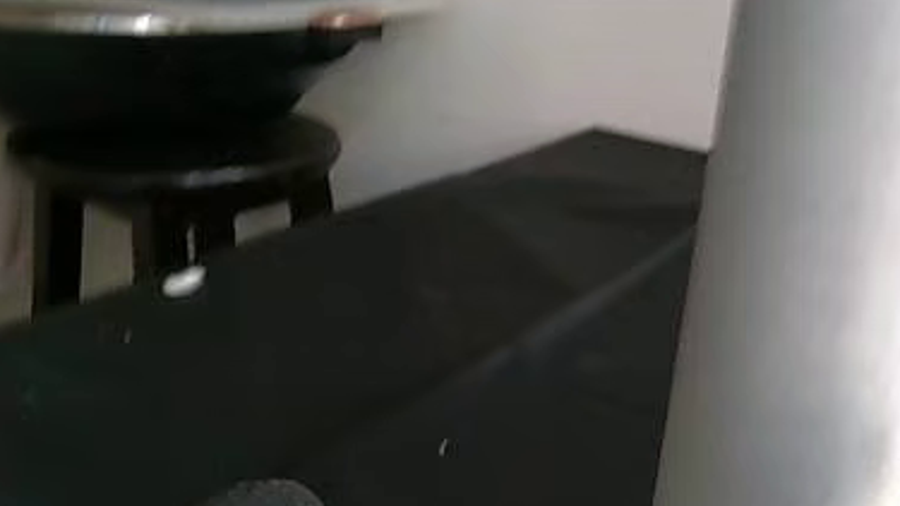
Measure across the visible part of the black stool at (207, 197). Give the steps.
Real size ≈ 25.3 cm
Edges: (34, 222), (330, 180)
Apparent size = √((330 - 34)² + (222 - 180)²) = 299 px
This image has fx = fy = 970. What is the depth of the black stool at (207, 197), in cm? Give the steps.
Distance = focal length · real size / apparent size = 970 · 25.3 / 299 = 82.1 cm
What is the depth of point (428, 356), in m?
0.449
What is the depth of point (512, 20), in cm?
83.9
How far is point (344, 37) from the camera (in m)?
0.797
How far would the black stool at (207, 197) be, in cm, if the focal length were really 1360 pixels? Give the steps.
Distance = focal length · real size / apparent size = 1360 · 25.3 / 299 = 115.1 cm
